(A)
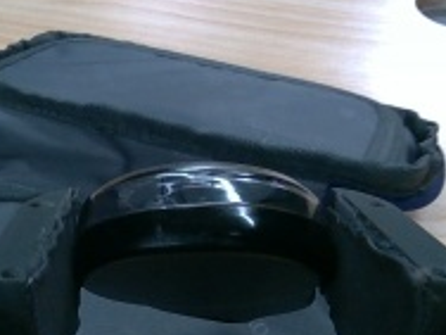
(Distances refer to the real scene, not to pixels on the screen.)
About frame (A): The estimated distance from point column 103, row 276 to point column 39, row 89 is 14 centimeters.
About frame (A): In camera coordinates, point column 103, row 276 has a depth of 9 centimeters.
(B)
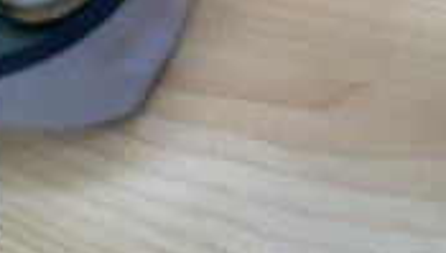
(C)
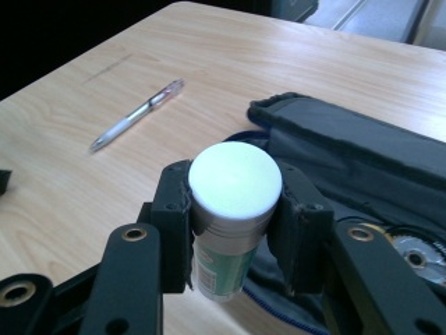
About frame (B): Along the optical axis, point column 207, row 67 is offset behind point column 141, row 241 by 3 centimeters.
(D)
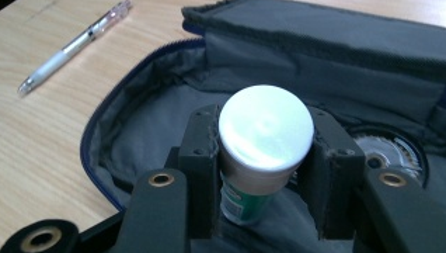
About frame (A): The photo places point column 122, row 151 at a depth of 20 centimeters.
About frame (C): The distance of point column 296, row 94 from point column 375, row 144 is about 12 centimeters.
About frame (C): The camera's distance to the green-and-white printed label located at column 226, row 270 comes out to 11 centimeters.
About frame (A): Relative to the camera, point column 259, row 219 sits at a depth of 9 centimeters.
